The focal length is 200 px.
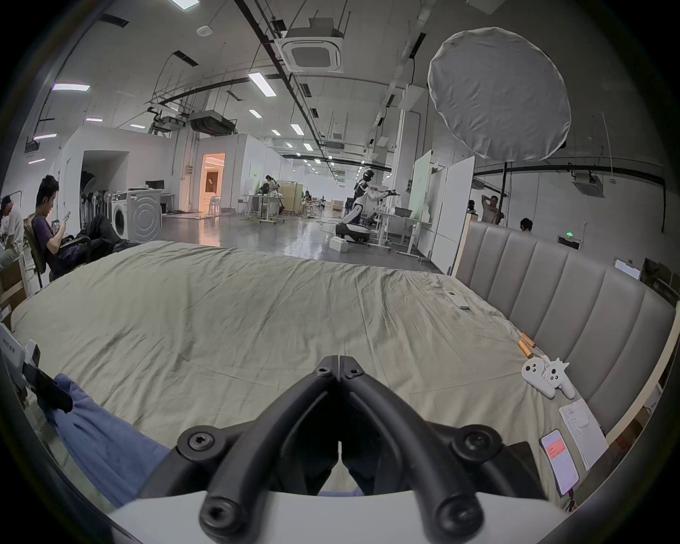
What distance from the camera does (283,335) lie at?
0.430 m

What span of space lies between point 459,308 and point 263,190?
6218mm

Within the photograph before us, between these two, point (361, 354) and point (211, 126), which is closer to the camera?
point (361, 354)

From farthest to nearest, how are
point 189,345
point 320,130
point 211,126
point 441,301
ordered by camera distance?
point 320,130
point 211,126
point 441,301
point 189,345

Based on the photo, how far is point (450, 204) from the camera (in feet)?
8.912

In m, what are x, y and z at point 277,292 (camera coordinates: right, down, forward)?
(-0.199, 0.062, 0.623)

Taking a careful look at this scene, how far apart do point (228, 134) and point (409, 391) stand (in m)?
8.402

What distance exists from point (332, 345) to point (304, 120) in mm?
7973

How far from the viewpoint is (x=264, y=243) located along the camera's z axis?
3.361 m

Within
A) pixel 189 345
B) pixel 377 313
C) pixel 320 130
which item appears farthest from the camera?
pixel 320 130

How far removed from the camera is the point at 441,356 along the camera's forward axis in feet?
1.377

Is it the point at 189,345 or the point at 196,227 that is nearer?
the point at 189,345

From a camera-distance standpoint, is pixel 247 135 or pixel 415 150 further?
pixel 247 135

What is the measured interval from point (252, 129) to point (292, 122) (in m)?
1.615

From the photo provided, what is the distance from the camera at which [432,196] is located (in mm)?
3554

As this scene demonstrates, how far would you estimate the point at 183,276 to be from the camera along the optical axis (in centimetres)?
59.0

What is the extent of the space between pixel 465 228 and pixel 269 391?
117.7cm

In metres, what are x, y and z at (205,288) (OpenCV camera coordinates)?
(-0.430, 0.052, 0.549)

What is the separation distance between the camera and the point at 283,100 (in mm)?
4929

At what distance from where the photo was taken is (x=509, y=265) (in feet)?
2.075

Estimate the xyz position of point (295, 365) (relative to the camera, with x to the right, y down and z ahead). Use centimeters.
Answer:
(-8.6, 17.7, 35.1)

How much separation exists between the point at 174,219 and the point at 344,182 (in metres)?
5.868

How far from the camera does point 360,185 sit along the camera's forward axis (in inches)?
148.70
